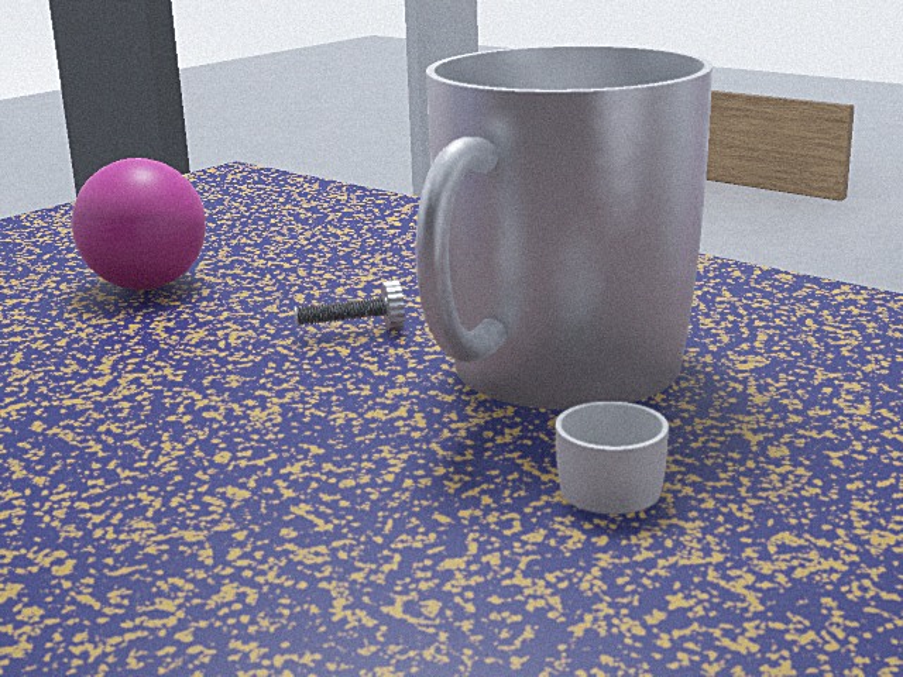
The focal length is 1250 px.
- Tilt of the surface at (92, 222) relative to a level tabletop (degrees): 74
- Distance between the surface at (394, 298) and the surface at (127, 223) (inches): 4.7
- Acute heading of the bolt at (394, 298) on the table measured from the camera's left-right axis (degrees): 14
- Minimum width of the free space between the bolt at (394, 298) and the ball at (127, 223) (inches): 2.9
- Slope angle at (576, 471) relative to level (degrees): 87
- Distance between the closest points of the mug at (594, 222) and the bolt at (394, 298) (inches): 1.0
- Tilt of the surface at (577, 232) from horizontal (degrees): 88
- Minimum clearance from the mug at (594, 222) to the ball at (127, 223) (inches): 5.2
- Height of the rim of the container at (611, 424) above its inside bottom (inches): 0.6
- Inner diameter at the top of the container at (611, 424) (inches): 1.1
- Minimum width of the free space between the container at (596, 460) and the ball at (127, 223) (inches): 8.9
